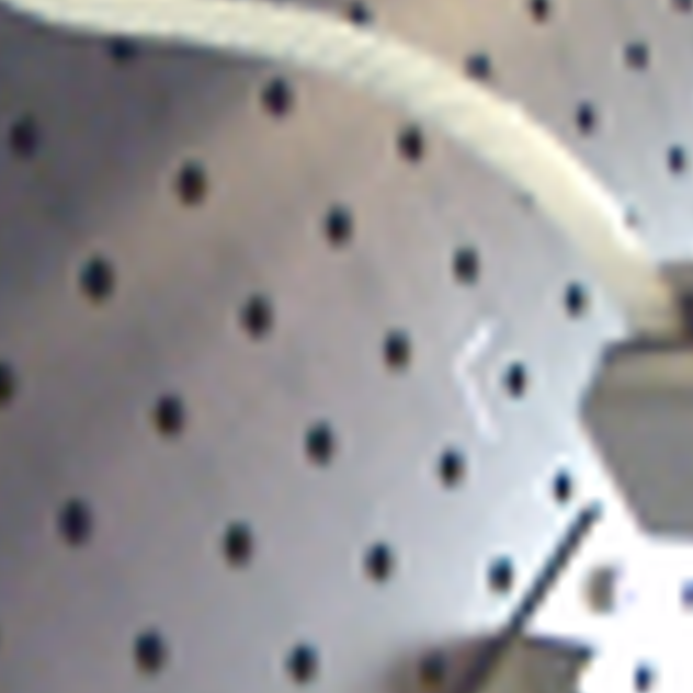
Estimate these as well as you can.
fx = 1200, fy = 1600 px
[request] the depth at the spot at (312,198) (mm)? A rough figure will do. Return JSON.
[reply] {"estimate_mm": 249}
[request] I'd like the distance from the camera to the spot at (5,460). (in mm) A rough figure will do. Return JSON.
[reply] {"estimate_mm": 212}
[request] Say the depth of the spot at (528,96). (in mm) A rough figure will do. Return JSON.
[reply] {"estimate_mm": 284}
[request] From the camera, how far is the spot at (675,596) (mm)? A rough figure will do. Return JSON.
[reply] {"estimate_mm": 310}
